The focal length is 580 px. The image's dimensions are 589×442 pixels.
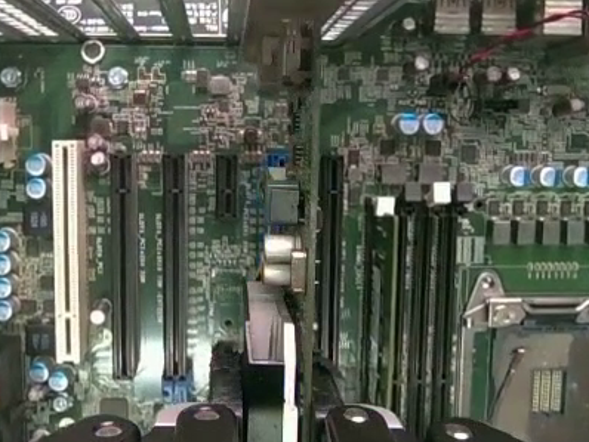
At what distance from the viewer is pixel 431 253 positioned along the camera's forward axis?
0.801 feet

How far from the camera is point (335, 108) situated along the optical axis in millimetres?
234

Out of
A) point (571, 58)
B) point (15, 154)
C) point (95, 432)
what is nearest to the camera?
point (95, 432)

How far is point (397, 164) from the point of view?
236mm

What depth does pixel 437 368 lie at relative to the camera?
0.251 m

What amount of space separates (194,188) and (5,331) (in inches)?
3.78

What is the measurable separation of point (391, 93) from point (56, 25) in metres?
0.129

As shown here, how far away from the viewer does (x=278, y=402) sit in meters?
0.127

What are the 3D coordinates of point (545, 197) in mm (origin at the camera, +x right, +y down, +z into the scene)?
(103, -10, 249)

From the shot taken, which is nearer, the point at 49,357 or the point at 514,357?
the point at 49,357

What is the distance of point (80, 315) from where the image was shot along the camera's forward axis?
0.728 ft

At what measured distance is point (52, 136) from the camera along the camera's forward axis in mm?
221

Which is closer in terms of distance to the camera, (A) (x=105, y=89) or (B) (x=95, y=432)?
(B) (x=95, y=432)

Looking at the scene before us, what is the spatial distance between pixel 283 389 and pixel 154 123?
135mm

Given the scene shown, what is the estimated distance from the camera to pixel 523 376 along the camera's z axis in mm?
257

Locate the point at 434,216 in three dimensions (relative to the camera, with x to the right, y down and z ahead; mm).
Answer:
(56, -2, 240)

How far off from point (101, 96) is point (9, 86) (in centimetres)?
3.6

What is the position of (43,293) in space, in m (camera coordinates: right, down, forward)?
(-0.101, 0.029, 0.228)

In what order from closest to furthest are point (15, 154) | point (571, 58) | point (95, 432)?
point (95, 432)
point (15, 154)
point (571, 58)

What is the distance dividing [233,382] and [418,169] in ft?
0.445

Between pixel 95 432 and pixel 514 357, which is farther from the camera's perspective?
pixel 514 357

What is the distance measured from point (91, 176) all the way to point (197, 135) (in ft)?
0.149

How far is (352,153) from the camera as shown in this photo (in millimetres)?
237
